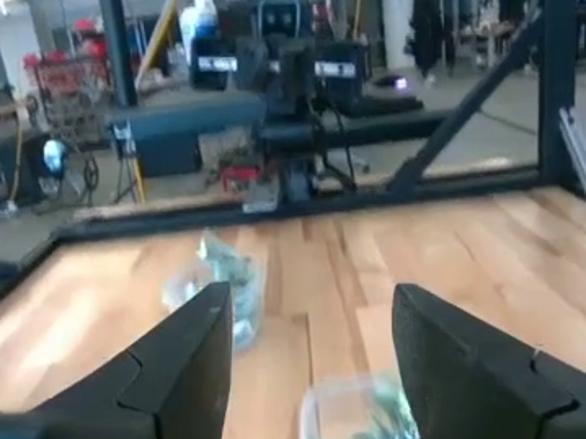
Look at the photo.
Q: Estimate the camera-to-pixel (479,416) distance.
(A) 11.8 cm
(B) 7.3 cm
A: (B)
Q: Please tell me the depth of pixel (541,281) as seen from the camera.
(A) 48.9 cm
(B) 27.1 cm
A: (A)
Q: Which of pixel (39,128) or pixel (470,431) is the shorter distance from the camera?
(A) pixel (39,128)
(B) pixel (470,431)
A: (B)
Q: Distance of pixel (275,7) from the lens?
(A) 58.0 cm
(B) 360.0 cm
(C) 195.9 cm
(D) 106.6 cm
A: (A)
